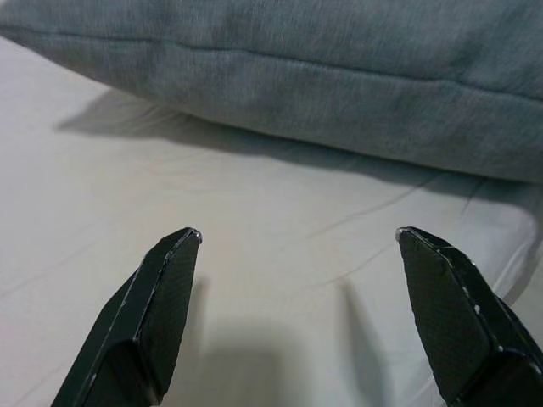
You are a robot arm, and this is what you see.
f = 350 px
Pixel column 411, row 241 appears at a camera distance of 101 millimetres.
Along the camera's viewing axis, pixel column 270, row 209 is 193 millimetres out.
The depth at pixel column 42, row 393 is 132 millimetres.
As for pixel column 368, row 230 and pixel column 400, row 62, the farther away is pixel column 368, row 230.
